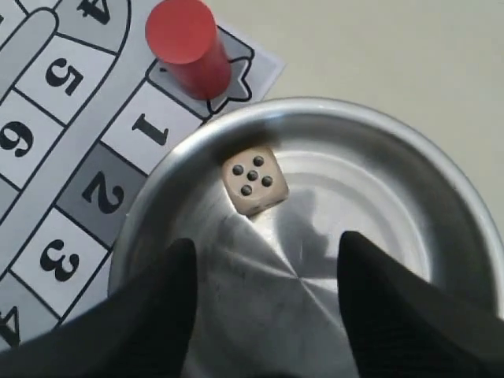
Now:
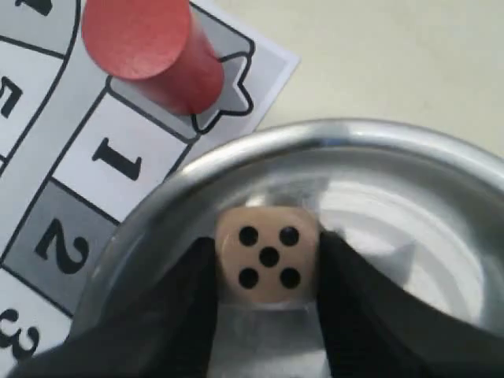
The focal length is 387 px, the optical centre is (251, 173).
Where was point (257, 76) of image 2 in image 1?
[255, 74]
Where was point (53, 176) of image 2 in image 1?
[101, 139]
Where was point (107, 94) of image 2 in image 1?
[146, 82]
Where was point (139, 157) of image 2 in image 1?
[167, 129]
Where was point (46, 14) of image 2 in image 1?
[104, 24]
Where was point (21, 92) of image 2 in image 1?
[82, 77]
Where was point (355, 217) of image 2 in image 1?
[321, 178]
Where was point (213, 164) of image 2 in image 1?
[223, 123]
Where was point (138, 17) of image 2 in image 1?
[181, 24]
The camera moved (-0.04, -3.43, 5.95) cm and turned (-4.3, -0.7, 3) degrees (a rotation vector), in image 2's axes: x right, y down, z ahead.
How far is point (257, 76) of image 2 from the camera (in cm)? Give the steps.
Same point in image 1: (255, 74)
Lens distortion: small
Without the rotation = (255, 74) rotated by (4.3, 0.7, -3) degrees = (254, 42)
Parallax in y = 42 - 76 = -34 px
Pixels from centre = 42 - 173 = -131 px
Depth = (focal length × move down - pixels from centre × move ahead) / parallax = (387 × (-3.43) - (-131) × 5.95) / (-34) = (-1327.41 - (-779.45)) / (-34) = -547.96 / (-34) = 16.1 cm
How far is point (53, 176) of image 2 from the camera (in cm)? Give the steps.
Same point in image 1: (101, 139)
Lens distortion: small
Without the rotation = (101, 139) rotated by (4.3, 0.7, -3) degrees = (103, 118)
Parallax in y = 118 - 176 = -58 px
Pixels from centre = 118 - 173 = -55 px
Depth = (focal length × move down - pixels from centre × move ahead) / parallax = (387 × (-3.43) - (-55) × 5.95) / (-58) = (-1327.41 - (-327.25)) / (-58) = -1000.16 / (-58) = 17.2 cm
